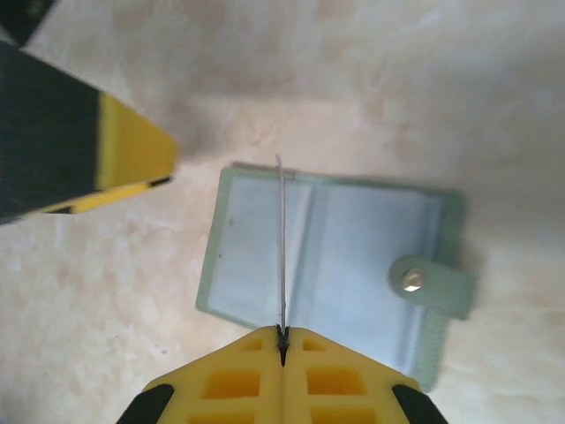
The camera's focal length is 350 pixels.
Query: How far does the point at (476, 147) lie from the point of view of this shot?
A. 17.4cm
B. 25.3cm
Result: A. 17.4cm
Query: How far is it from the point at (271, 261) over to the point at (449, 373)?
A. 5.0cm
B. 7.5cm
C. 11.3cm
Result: C. 11.3cm
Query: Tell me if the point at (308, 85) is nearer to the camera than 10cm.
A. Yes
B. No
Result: B. No
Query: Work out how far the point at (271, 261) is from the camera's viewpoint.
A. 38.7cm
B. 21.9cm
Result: B. 21.9cm
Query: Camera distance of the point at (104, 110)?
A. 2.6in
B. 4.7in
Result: B. 4.7in
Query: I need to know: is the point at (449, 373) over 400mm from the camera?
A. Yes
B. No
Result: B. No
